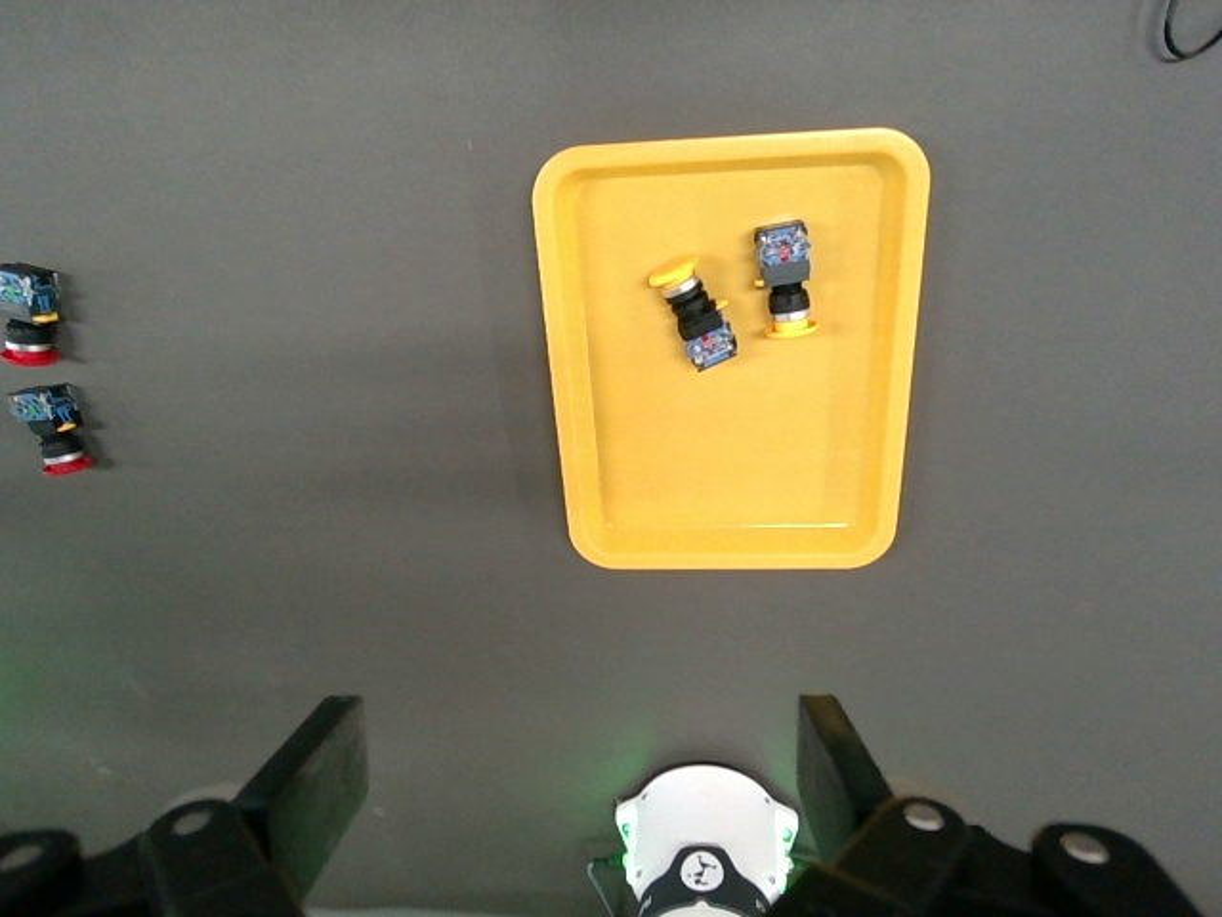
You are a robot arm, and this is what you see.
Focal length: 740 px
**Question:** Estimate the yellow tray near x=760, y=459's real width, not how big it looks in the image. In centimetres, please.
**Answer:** 26.7 centimetres

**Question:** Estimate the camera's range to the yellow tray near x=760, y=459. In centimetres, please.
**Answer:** 60.7 centimetres

